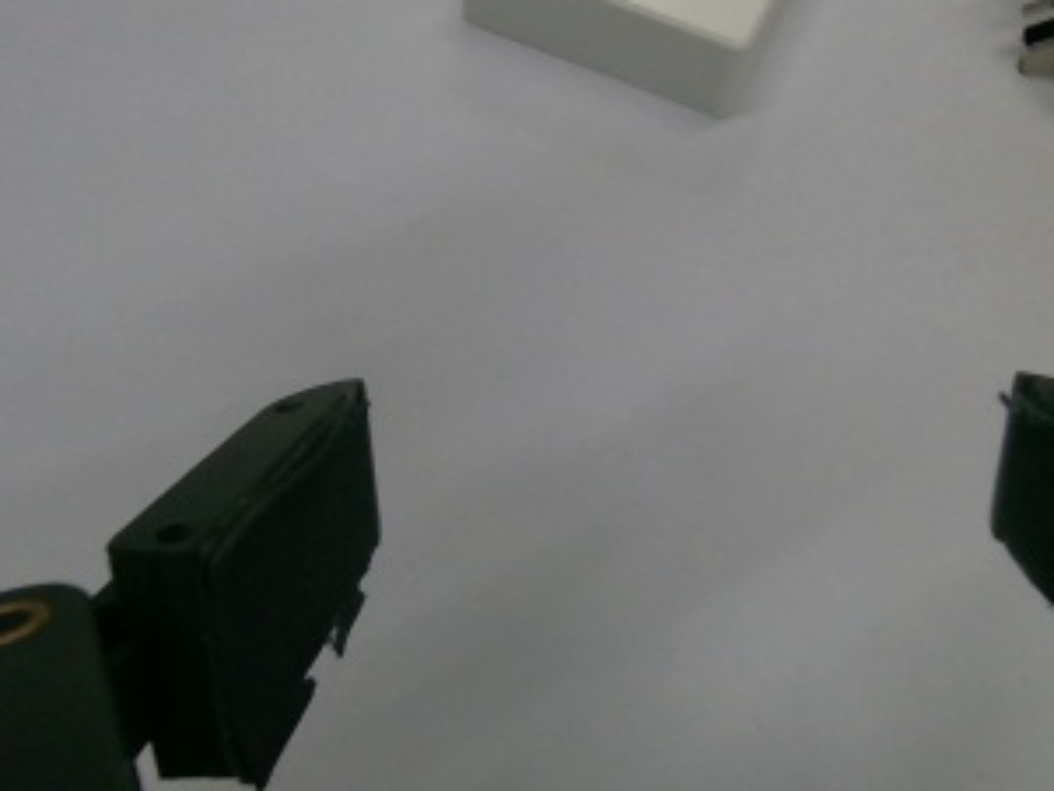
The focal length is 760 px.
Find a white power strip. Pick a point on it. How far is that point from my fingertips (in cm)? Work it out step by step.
Where the fingertips would meet: at (667, 422), depth ≈ 11.4 cm
White power strip: at (656, 15), depth ≈ 20.2 cm
Forward = object depth - fingertip depth = 20.2 - 11.4 = 8.8 cm
Right of the fingertips ≈ 0.5 cm
Down from the fingertips ≈ -10.3 cm
Straight-line distance = √(forward² + right² + down²) = √(8.8² + 0.5² + (-10.3)²) = 13.6 cm
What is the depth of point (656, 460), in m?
0.168
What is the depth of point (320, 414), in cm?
8.5
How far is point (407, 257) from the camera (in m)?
0.187
